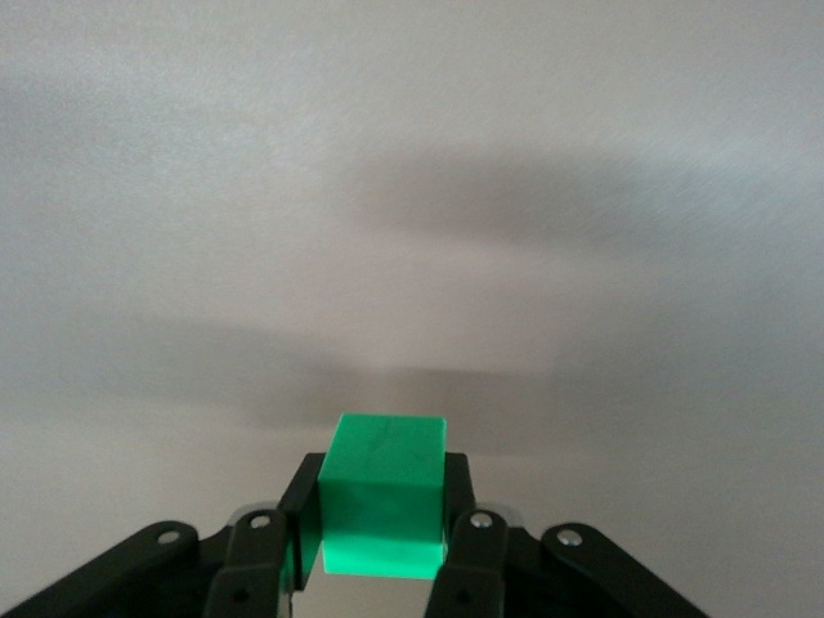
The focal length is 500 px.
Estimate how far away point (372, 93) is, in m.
0.188
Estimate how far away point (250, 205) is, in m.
0.203
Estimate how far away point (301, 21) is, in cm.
18.2
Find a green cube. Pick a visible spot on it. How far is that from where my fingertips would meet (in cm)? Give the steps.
Where the fingertips would meet: at (384, 503), depth ~ 16.4 cm
Green cube: at (381, 473), depth ~ 13.5 cm
Forward = object depth - fingertip depth = 13.5 - 16.4 = -2.9 cm
Right of the fingertips ~ 0.1 cm
Down from the fingertips ~ -1.9 cm
Distance = sqrt(forward**2 + right**2 + down**2) = sqrt((-2.9)**2 + 0.1**2 + (-1.9)**2) = 3.5 cm
